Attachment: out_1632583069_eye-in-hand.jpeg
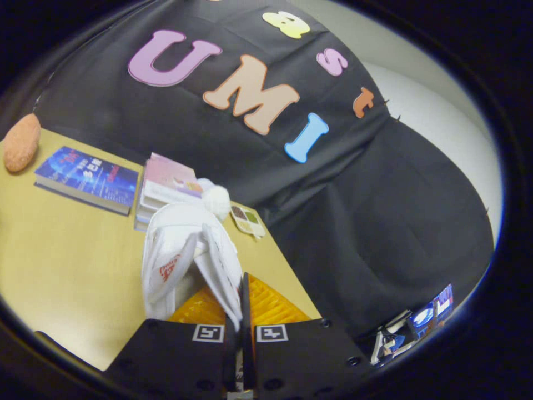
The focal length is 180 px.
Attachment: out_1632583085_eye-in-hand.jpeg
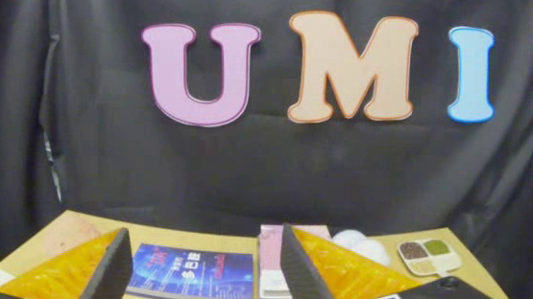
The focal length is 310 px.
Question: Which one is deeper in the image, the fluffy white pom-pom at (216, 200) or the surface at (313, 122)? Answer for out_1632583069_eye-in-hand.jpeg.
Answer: surface at (313, 122)

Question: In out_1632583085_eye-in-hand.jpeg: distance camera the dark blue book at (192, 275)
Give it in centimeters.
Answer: 58

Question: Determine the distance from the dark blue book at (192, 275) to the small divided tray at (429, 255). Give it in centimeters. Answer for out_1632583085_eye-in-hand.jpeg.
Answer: 55

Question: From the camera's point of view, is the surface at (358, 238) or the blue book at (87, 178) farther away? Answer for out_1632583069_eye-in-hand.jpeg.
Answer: surface at (358, 238)

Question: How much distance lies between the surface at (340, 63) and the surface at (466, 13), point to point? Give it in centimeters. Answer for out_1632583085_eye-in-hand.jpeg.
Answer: 48

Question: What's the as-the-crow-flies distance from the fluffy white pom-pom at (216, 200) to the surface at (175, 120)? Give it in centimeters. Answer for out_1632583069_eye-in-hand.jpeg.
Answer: 41

